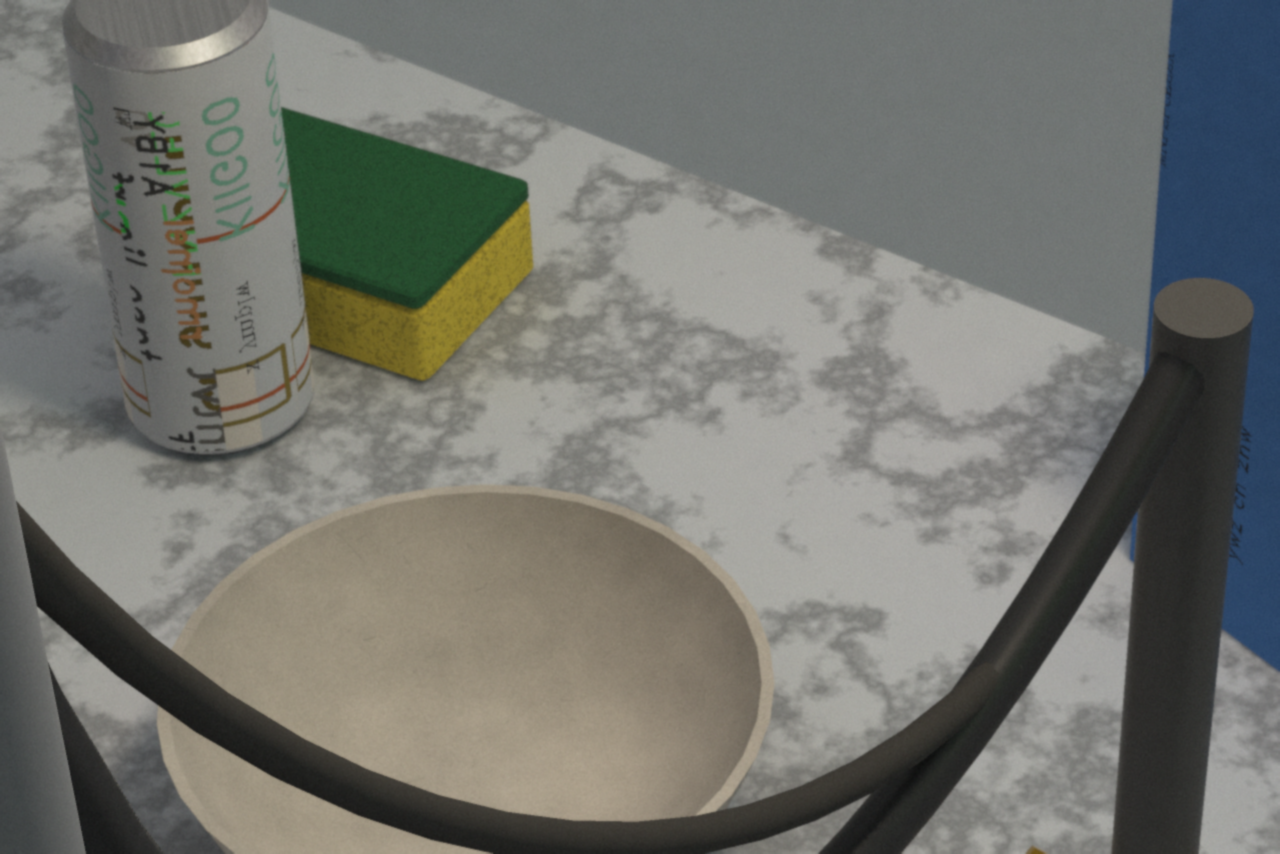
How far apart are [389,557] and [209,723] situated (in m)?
0.437

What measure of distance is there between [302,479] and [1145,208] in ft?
4.047

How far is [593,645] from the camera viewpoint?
857 millimetres

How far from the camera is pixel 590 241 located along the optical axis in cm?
101.6

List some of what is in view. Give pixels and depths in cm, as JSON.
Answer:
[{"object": "can", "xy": [193, 217], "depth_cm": 88.9}]

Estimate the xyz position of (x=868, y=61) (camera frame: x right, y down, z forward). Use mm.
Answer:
(149, -238, 2228)

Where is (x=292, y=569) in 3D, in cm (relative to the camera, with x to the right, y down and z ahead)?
(-8.6, 3.5, 84.8)

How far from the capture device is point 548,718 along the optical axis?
854 millimetres

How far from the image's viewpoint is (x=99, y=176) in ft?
2.925

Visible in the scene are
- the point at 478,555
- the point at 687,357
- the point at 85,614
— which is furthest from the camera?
the point at 687,357

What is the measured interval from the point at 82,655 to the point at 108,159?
12.8cm

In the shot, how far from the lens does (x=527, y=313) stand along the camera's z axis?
3.249 feet

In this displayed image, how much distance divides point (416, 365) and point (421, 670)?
128 mm

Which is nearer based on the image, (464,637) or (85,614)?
(85,614)

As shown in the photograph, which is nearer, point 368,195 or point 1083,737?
point 1083,737

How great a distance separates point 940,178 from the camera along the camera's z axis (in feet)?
6.970

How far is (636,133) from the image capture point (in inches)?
85.58

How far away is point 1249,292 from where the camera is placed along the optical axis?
810mm
